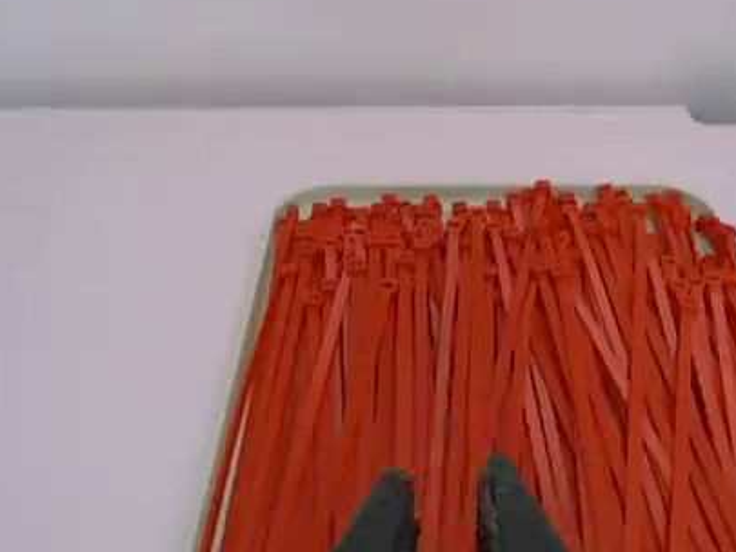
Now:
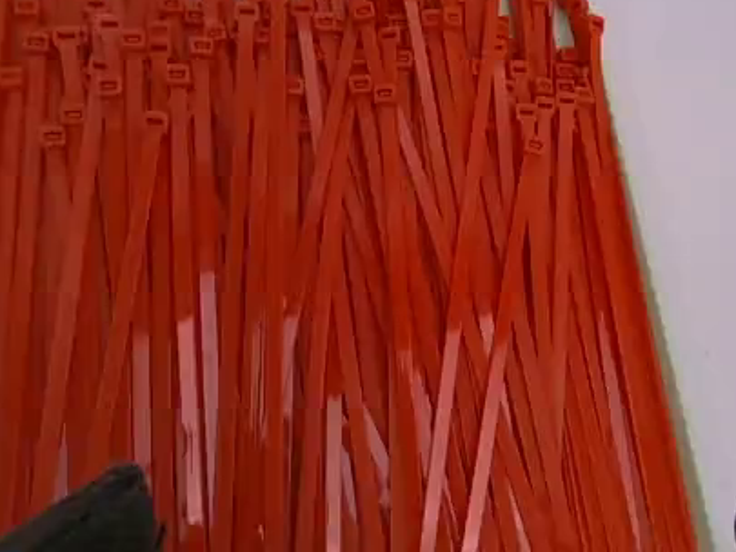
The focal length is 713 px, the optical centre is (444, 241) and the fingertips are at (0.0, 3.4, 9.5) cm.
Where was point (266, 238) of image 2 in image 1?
[468, 363]
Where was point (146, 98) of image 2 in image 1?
[382, 273]
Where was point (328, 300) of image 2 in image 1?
[519, 409]
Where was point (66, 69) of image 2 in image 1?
[327, 260]
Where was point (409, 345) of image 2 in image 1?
[595, 445]
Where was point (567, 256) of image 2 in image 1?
[733, 382]
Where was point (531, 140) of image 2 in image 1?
[686, 299]
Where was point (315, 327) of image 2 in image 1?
[509, 427]
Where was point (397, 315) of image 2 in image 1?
[581, 418]
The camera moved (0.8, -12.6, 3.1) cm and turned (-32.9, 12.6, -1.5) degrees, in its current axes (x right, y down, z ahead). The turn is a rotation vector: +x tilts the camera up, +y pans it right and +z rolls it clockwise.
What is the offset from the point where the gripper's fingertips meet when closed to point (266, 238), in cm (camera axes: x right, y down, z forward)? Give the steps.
Same point in image 1: (468, 363)
Lens distortion: small
Without the rotation = (468, 363) rotated by (32.9, -12.6, 1.5) degrees = (303, -70)
Shift in y = -70 - 238 = -308 px
Pixels from centre = -70 - 241 = -311 px
Depth = (focal length * move down - pixels from centre * move ahead) / shift = (713 * (-12.6) - (-311) * 3.1) / (-308) = (-8983.8 - (-964.1)) / (-308) = -8019.7 / (-308) = 26.0 cm
Right of the camera = (x - centre x) * depth / focal length = (266 - 444) * 26.0 / 713 = -6.5 cm
Down from the camera = (y - centre y) * depth / focal length = (238 - 241) * 26.0 / 713 = -0.1 cm
Offset = (right, down, depth) - fingertips = (-6.5, -0.1, 26.0) - (0.0, 3.4, 9.5) = (-6.5, -3.5, 16.5) cm
Between the fingers? no
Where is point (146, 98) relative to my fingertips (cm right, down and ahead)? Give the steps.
Same point in image 1: (382, 273)
Lens distortion: small
Without the rotation = (382, 273) rotated by (32.9, -12.6, 1.5) degrees = (195, -193)
Shift in y = -193 - 98 = -291 px
Pixels from centre = -193 - 241 = -434 px
Depth = (focal length * move down - pixels from centre * move ahead) / shift = (713 * (-12.6) - (-434) * 3.1) / (-291) = (-8983.8 - (-1345.4)) / (-291) = -7638.4 / (-291) = 26.2 cm
Right of the camera: about -11.1 cm
Down from the camera: about -5.3 cm
Offset = (right, down, depth) - fingertips = (-11.1, -5.3, 26.2) - (0.0, 3.4, 9.5) = (-11.1, -8.7, 16.7) cm
Between the fingers? no
